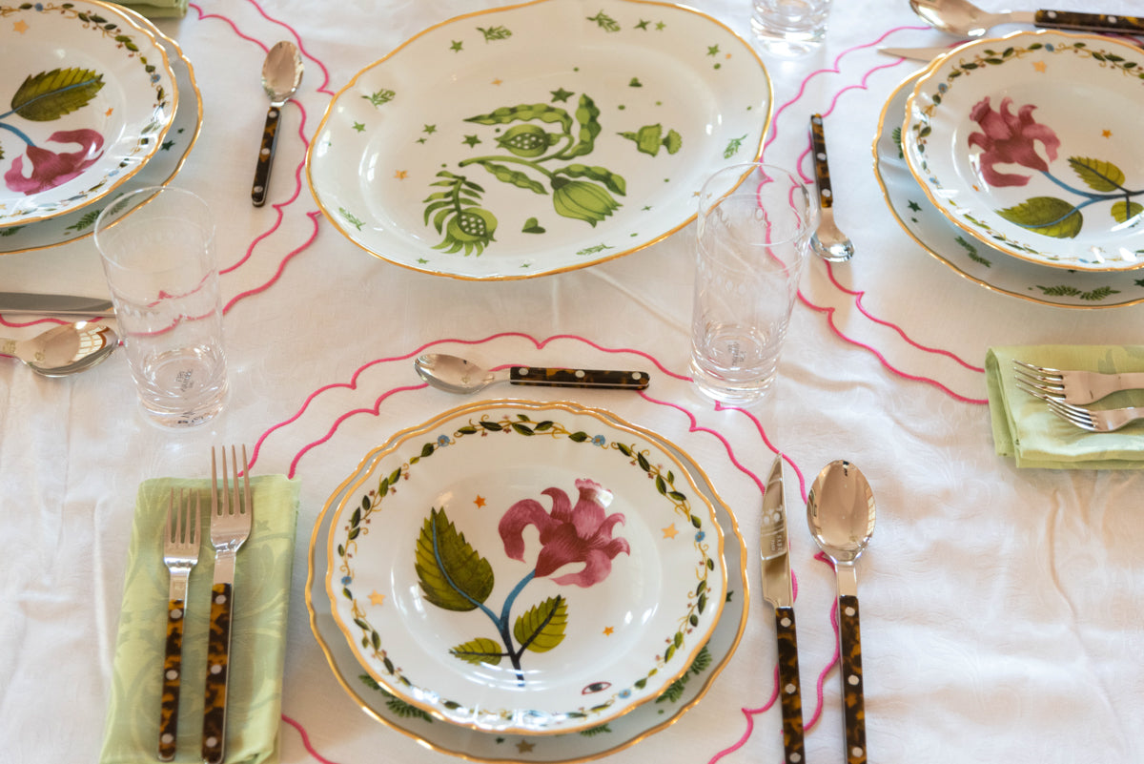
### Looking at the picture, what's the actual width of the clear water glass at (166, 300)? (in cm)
6 cm

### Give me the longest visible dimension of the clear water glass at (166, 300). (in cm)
14 cm

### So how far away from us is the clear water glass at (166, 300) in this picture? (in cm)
88 cm

